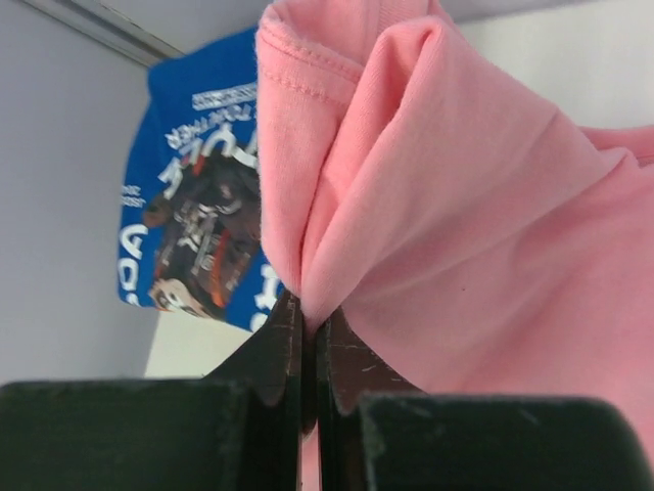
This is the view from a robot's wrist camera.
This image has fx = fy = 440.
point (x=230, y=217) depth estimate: 29.8 centimeters
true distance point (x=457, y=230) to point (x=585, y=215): 8.9 centimeters
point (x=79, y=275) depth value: 47.6 centimeters
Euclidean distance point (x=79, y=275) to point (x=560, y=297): 46.8 centimeters
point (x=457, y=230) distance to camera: 15.0 centimeters
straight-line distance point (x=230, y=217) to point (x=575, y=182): 20.3 centimeters
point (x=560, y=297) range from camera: 20.3 centimeters
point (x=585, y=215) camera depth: 20.1 centimeters
